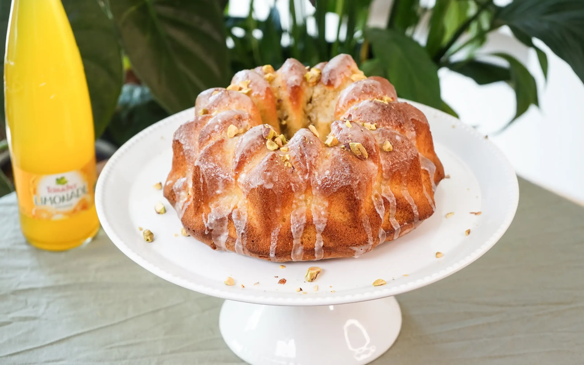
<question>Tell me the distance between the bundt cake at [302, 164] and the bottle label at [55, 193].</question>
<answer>About 28.8 cm</answer>
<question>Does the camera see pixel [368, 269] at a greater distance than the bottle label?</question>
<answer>No</answer>
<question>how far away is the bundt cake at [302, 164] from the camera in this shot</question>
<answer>About 66.3 cm</answer>
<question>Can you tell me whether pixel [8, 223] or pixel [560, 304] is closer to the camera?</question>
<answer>Pixel [560, 304]</answer>
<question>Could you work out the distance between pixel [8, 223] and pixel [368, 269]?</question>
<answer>About 43.4 cm</answer>
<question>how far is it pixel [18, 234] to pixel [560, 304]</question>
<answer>About 54.7 cm</answer>
